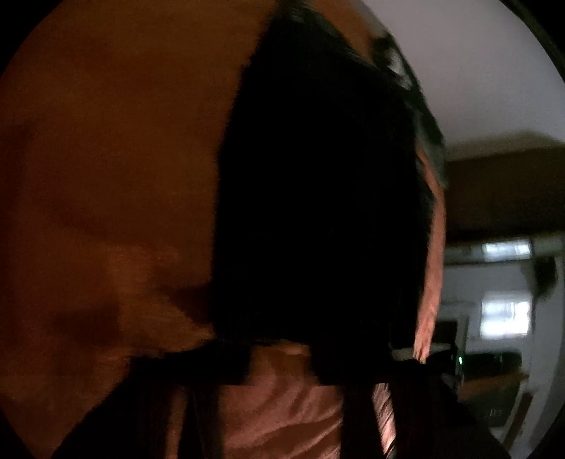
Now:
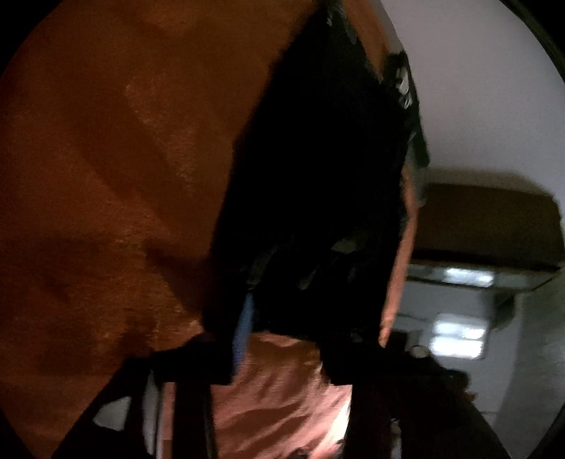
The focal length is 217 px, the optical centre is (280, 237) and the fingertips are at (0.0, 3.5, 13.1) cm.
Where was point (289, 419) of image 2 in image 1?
[328, 433]
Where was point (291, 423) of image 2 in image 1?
[331, 436]
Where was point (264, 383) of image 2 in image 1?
[295, 399]
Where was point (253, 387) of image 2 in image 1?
[283, 403]
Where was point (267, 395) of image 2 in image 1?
[300, 410]
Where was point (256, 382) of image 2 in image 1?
[285, 398]
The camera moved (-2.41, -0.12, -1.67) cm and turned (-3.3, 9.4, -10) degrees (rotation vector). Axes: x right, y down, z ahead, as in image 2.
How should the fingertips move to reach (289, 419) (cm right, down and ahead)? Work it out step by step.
In image 1: (328, 433)
Lens distortion: too large to triangulate
Depth ~ 19.1 cm
Right of the camera ~ 1.0 cm
Down from the camera ~ 21.8 cm
From the fingertips = (right, down, depth) - fingertips = (1.0, 21.8, 19.1) - (0.0, 3.5, 13.1) = (1.0, 18.3, 6.0) cm
Would closing now pinch that exact spot? no
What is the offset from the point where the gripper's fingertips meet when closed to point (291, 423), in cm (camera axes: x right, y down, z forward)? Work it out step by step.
In image 1: (331, 436)
Lens distortion: too large to triangulate
Depth ~ 19.7 cm
Right of the camera ~ 1.3 cm
Down from the camera ~ 23.4 cm
From the fingertips = (right, down, depth) - fingertips = (1.3, 23.4, 19.7) - (0.0, 3.5, 13.1) = (1.3, 19.9, 6.6) cm
Would closing now pinch that exact spot? no
